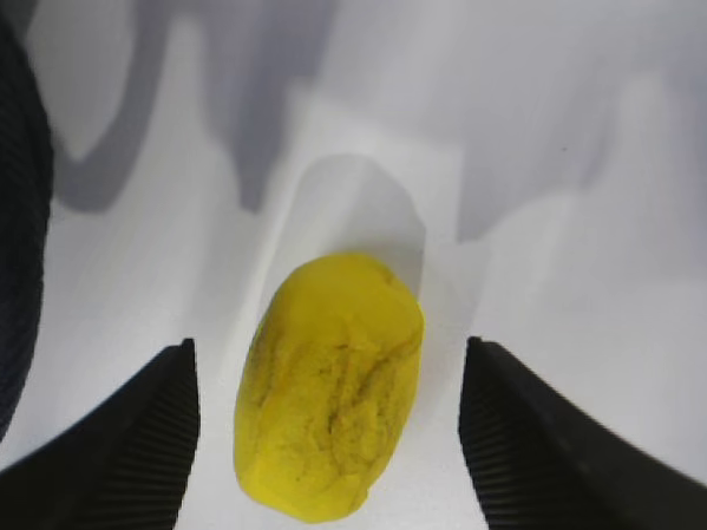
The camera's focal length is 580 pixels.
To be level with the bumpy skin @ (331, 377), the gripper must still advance 0.6 in.
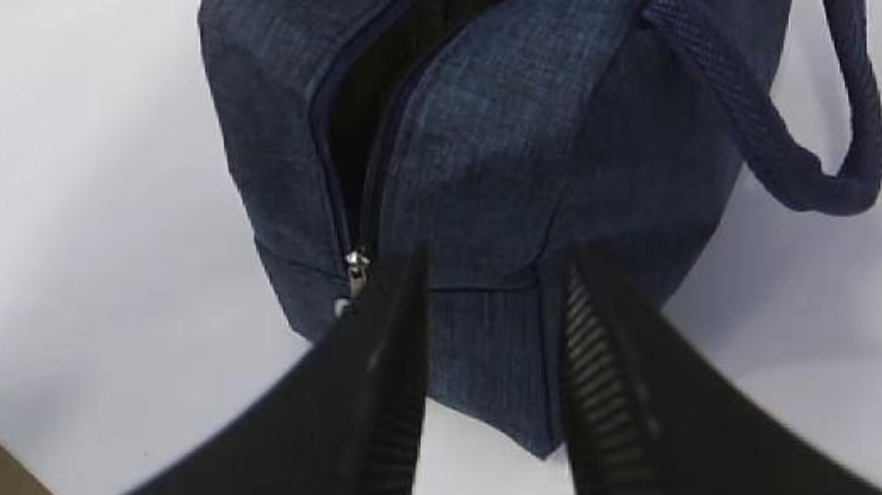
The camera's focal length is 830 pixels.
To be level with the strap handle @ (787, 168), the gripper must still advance 4.1 in.
